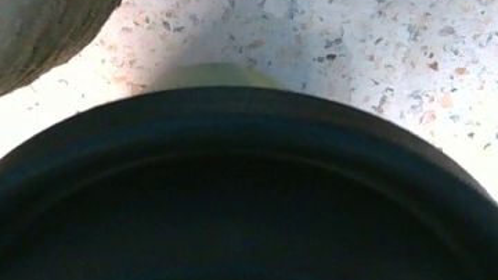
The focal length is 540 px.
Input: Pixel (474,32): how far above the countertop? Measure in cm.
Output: 0.0
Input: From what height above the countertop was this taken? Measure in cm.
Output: 16.6
